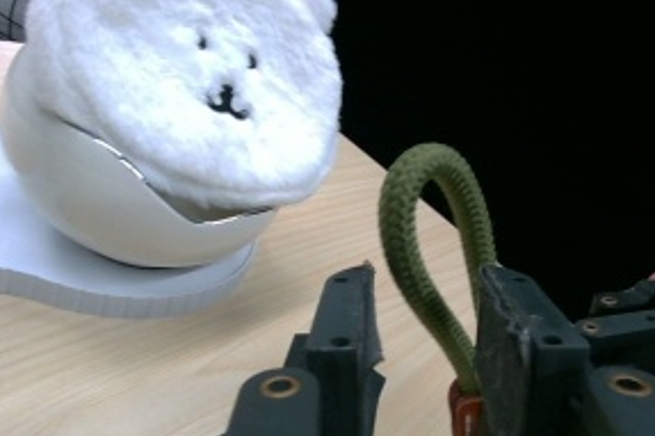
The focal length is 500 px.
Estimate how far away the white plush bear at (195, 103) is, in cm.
23.4
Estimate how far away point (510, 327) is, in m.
0.085
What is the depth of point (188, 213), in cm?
22.2
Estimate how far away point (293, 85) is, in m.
0.260
